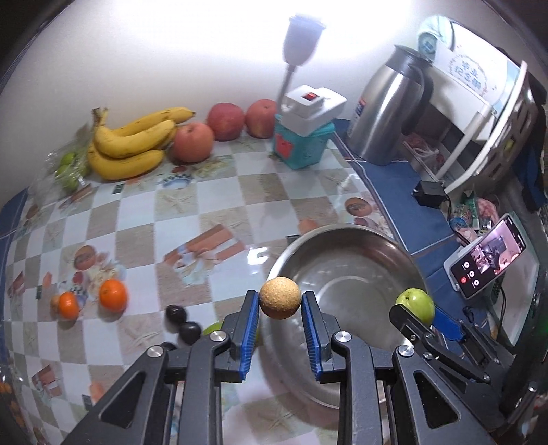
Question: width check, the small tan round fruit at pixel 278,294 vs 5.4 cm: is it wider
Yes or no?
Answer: No.

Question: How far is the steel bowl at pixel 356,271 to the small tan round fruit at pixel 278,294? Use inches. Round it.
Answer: About 7 in.

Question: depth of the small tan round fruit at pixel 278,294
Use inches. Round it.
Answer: About 5 in.

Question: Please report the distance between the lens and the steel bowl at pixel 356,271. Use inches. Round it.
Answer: About 11 in.

